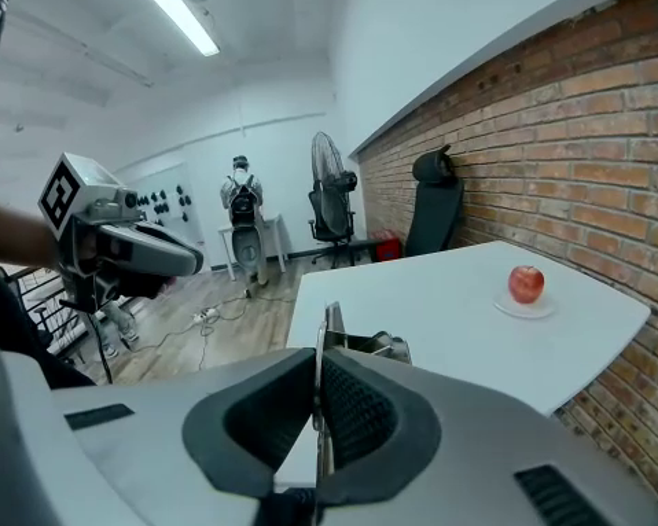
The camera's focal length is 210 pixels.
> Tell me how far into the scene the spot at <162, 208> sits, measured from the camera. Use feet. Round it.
10
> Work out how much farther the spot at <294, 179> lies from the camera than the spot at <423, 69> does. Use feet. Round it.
8
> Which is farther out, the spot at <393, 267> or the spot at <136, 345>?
spot at <136, 345>
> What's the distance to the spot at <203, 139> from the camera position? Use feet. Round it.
9
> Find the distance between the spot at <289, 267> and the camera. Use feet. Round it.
10
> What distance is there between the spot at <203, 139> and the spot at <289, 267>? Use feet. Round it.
8
